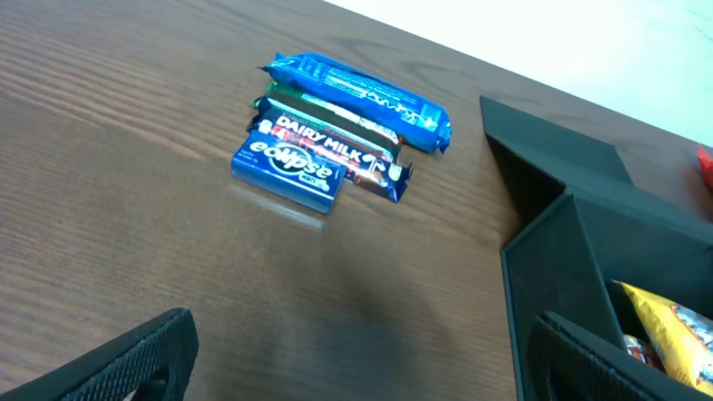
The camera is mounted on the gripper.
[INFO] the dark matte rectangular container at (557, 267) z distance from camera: 23.4 cm
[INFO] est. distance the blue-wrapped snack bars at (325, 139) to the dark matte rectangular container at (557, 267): 19.3 cm
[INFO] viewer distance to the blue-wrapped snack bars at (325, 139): 29.8 cm
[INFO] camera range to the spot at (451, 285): 26.7 cm
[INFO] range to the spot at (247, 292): 21.9 cm
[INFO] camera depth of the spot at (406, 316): 24.1 cm
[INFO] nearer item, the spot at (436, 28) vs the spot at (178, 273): The spot at (178, 273)
